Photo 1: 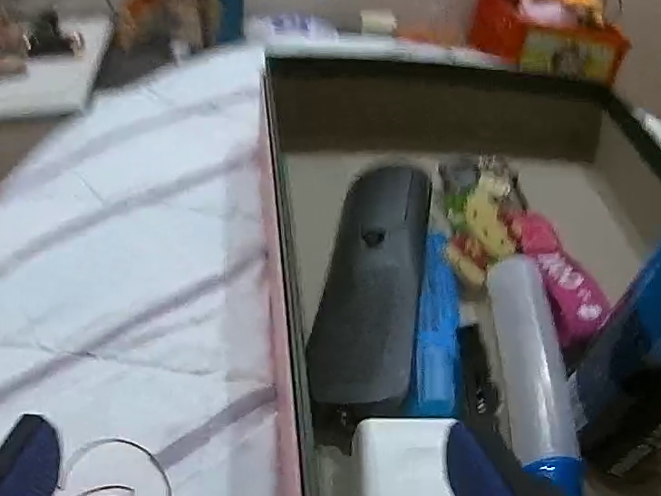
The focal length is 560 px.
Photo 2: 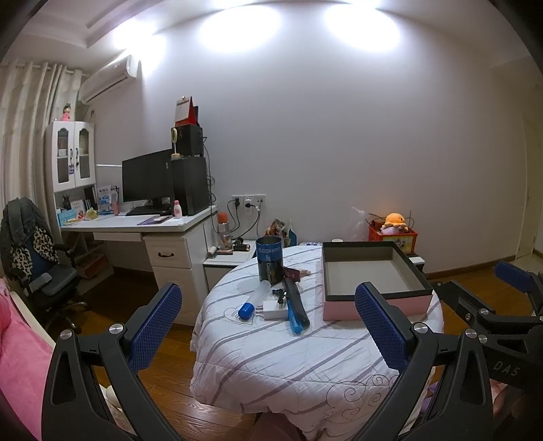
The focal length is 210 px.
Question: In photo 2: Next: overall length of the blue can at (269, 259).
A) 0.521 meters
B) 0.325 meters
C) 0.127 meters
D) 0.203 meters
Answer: C

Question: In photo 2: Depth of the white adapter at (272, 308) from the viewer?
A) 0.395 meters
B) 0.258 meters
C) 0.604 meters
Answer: A

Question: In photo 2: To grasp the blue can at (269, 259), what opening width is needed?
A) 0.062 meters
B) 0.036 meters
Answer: A

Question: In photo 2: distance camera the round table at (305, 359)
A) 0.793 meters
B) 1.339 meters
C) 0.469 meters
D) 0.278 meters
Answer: D

